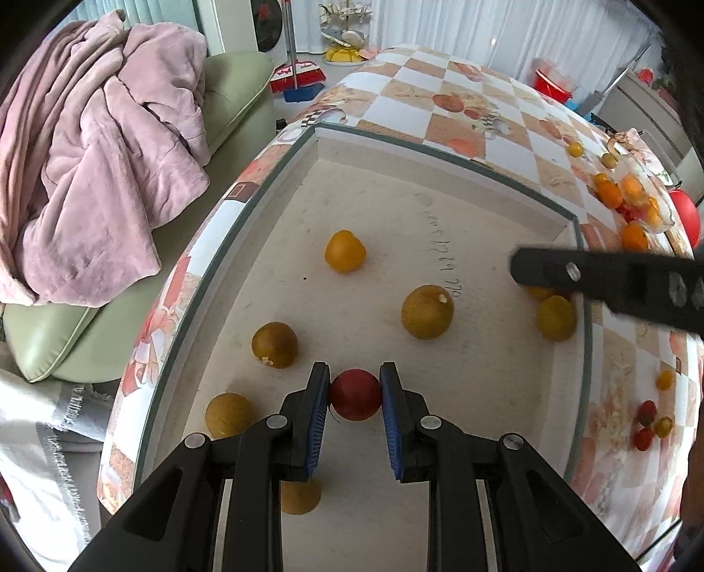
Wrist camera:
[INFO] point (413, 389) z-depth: 0.13 metres
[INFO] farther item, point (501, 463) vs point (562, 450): Point (562, 450)
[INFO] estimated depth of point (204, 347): 0.13 metres
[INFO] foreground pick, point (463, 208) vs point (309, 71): Point (463, 208)
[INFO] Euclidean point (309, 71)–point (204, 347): 1.51 metres
